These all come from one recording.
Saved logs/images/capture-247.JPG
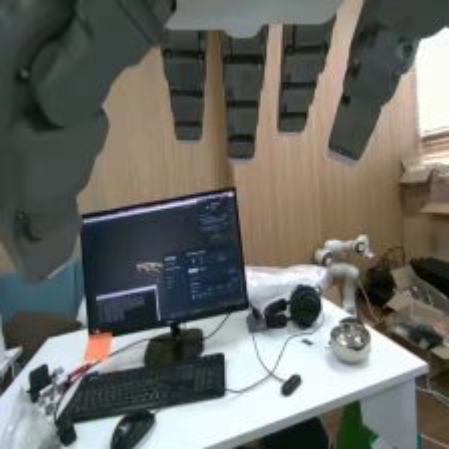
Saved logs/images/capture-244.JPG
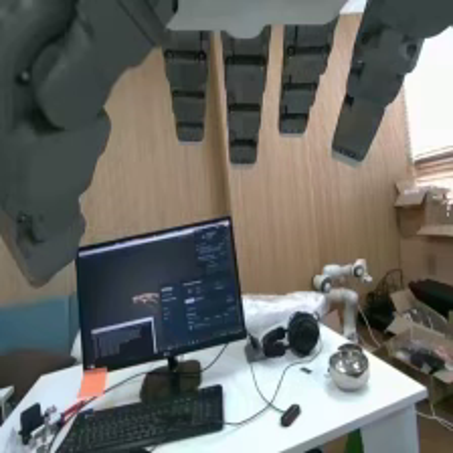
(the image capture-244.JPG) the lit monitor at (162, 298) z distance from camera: 934 mm
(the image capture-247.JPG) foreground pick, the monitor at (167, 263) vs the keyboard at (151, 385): the keyboard
